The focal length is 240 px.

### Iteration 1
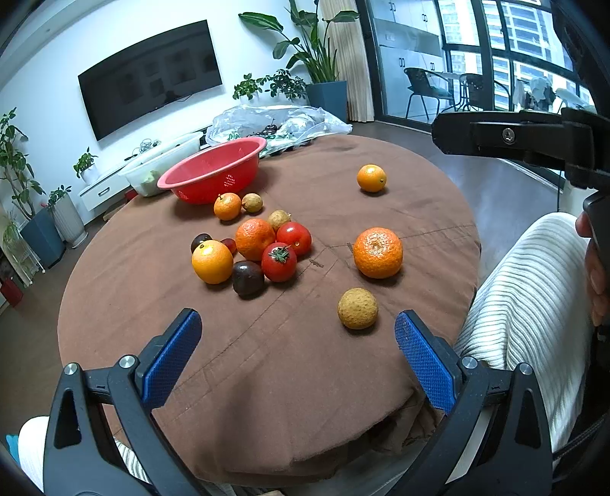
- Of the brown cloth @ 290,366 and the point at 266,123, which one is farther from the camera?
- The point at 266,123

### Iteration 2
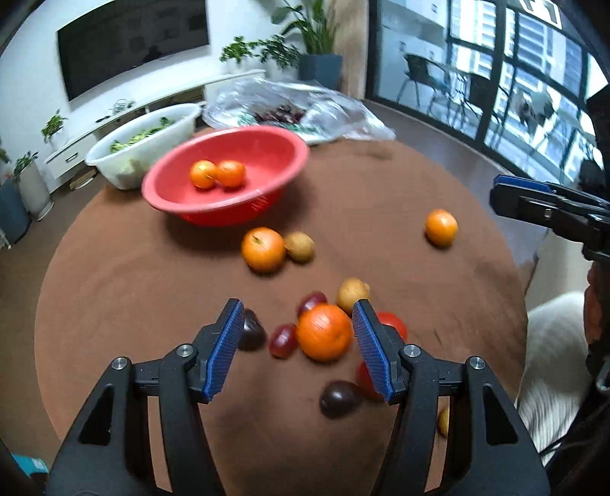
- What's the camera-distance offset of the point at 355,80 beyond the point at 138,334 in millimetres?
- 1878 millimetres

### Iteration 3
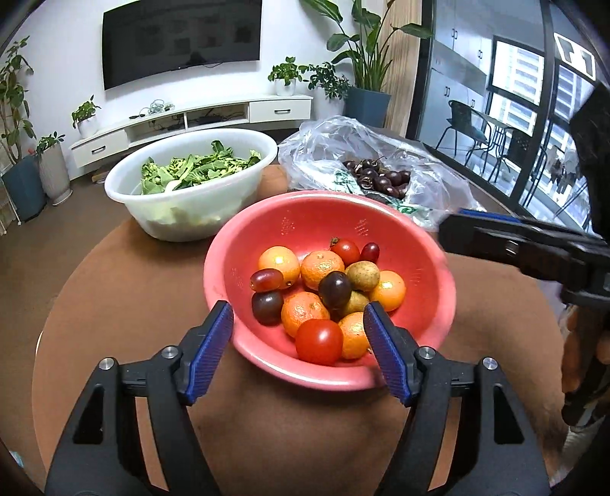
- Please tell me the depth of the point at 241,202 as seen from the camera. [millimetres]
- 259 millimetres
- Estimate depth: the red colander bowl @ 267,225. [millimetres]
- 226 millimetres
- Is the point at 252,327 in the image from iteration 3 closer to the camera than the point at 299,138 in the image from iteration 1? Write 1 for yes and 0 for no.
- 1
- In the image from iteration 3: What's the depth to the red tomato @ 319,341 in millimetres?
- 136 millimetres
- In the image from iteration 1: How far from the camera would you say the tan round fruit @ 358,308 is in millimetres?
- 144 millimetres
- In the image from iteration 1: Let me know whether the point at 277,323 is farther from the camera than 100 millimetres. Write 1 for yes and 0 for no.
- 1
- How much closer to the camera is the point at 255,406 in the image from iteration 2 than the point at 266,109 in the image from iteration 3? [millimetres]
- 1500 millimetres
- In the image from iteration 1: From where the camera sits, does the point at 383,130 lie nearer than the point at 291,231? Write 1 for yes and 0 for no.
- 0
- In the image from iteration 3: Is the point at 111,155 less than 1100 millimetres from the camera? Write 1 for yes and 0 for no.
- 0
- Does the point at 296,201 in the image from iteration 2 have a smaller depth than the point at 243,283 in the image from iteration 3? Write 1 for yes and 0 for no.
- 0
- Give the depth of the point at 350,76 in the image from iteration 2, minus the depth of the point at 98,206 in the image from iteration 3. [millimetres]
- 827 millimetres
